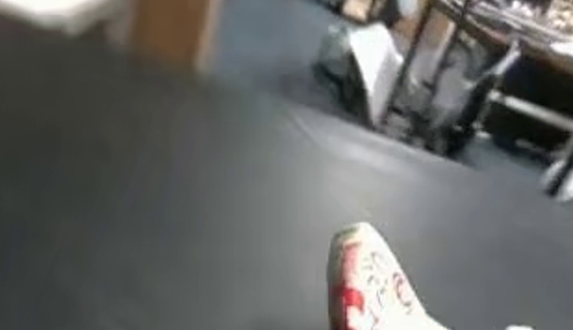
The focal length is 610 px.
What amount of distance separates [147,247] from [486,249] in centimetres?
25.7

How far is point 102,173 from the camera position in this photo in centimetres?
36.0

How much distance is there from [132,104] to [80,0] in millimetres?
310

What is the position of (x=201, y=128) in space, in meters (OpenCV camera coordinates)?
(-0.062, -0.026, 0.460)

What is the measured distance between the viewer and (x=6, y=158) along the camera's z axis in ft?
1.12

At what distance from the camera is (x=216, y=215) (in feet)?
1.18

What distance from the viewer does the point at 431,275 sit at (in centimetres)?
38.1

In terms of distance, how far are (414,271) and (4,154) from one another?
24.7cm

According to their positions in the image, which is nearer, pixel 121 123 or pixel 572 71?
pixel 121 123

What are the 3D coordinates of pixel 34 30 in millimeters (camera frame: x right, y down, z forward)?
(-208, -110, 528)

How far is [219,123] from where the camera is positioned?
1.577ft

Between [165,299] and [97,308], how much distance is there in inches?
1.25

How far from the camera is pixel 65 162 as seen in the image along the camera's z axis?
0.36 meters

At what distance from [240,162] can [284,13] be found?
4.94 m

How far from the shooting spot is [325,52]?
3980mm

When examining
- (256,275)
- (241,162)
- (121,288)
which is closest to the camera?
(121,288)

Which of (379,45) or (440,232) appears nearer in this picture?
(440,232)

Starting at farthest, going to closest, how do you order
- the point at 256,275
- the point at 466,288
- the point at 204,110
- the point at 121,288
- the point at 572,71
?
1. the point at 572,71
2. the point at 204,110
3. the point at 466,288
4. the point at 256,275
5. the point at 121,288

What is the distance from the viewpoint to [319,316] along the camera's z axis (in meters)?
0.30

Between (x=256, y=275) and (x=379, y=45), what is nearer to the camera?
(x=256, y=275)

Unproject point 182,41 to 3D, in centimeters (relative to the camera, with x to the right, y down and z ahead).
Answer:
(-16.9, -20.0, 103.5)

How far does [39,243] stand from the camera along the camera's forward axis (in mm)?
284

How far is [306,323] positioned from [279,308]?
16 millimetres
